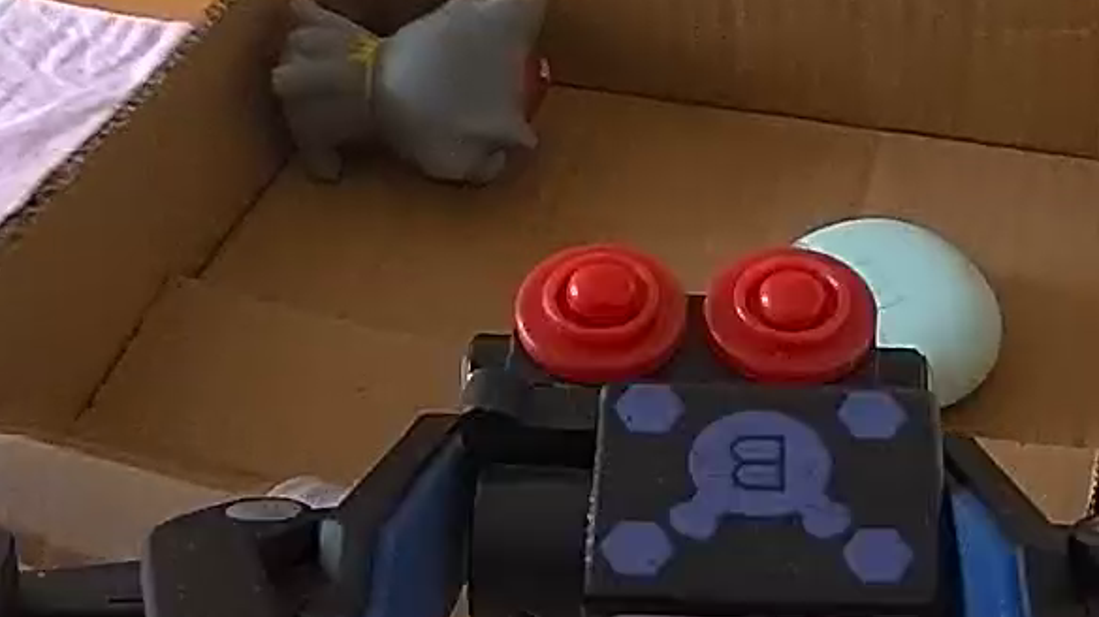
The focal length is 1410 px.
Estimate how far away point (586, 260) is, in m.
0.14
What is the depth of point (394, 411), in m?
0.33
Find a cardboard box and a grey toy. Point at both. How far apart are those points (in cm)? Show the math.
Cardboard box: pixel (185, 303), depth ≈ 35.4 cm
Grey toy: pixel (446, 91), depth ≈ 37.3 cm
Difference across the image ≈ 8.9 cm
Depth difference = 37.3 − 35.4 = 1.9 cm
Distance = √(difference across the image² + depth difference²) = √(8.9² + 1.9²) = 9.1 cm
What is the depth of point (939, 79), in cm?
39.2
